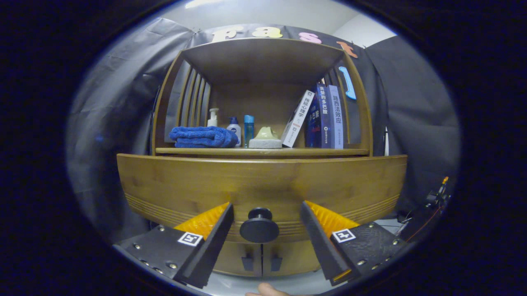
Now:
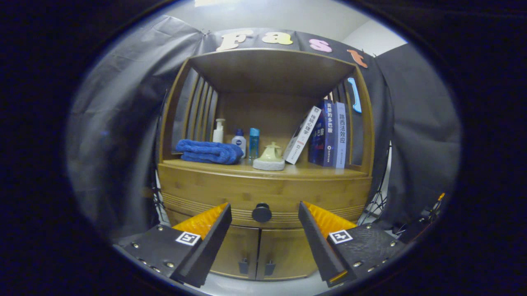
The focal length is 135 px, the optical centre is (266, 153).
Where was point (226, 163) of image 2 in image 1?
[221, 146]
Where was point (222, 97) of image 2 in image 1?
[215, 89]
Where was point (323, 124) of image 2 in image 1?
[318, 107]
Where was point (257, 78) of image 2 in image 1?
[249, 67]
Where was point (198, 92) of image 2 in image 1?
[191, 83]
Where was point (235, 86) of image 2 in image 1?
[227, 77]
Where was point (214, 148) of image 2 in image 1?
[208, 131]
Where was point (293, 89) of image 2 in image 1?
[285, 76]
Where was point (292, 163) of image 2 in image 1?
[289, 146]
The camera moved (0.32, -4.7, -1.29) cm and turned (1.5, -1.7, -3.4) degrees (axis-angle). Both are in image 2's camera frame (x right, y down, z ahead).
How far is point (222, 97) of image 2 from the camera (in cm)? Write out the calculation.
In image 1: (215, 89)
Lens distortion: too large to triangulate
Depth by eye ~ 61.7 cm
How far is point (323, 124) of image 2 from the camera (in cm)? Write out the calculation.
In image 1: (318, 107)
Lens distortion: too large to triangulate
Depth by eye ~ 43.7 cm
